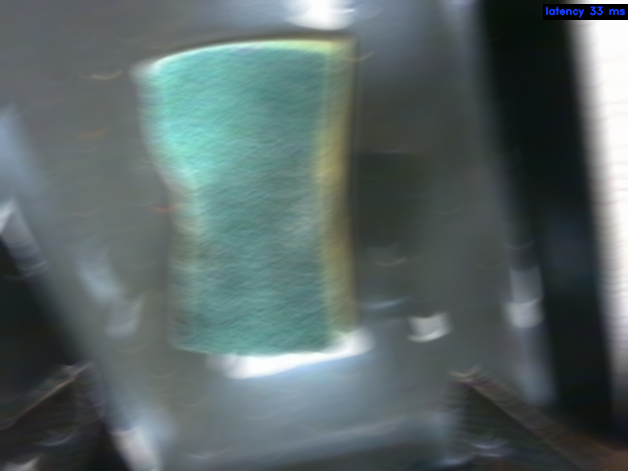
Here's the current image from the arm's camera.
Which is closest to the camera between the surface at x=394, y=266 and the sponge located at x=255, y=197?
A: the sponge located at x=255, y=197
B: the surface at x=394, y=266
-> A
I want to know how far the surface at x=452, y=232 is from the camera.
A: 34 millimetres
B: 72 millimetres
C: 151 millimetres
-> C
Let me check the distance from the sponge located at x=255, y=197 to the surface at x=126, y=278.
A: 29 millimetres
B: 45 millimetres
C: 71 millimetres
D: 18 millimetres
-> C
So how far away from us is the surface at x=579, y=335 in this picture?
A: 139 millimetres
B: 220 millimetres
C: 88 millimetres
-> A
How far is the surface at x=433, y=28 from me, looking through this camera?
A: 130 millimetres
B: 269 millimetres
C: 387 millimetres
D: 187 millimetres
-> A
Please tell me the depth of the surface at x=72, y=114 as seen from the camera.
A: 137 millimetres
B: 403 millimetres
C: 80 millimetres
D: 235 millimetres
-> A
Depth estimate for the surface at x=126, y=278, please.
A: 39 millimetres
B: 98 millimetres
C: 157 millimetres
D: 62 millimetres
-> C
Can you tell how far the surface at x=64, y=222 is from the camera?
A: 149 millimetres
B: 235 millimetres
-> A
